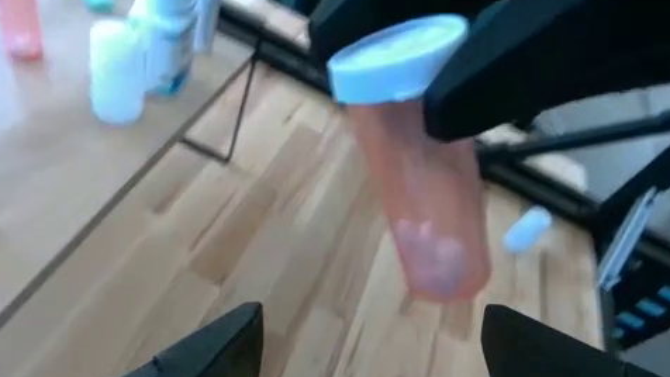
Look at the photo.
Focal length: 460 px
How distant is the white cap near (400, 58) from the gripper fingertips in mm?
The Euclidean distance from the gripper fingertips to the white cap near (400, 58) is 60 mm.

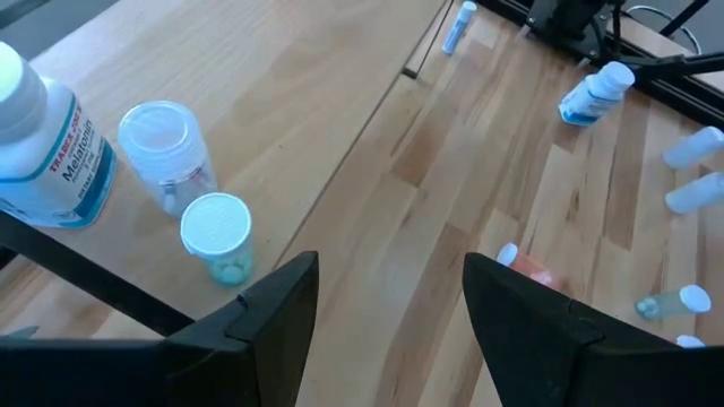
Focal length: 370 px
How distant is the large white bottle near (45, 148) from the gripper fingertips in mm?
The Euclidean distance from the gripper fingertips to the large white bottle near (45, 148) is 148 mm.

